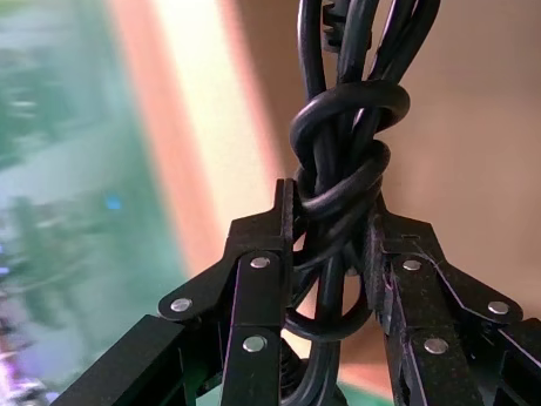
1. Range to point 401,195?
Looks like 9.8 inches.
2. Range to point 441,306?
Looks like 4.2 inches.
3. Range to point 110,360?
Looks like 3.7 inches.
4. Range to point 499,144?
Looks like 8.0 inches.
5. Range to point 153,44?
Looks like 14.4 inches.
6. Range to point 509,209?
Looks like 8.2 inches.
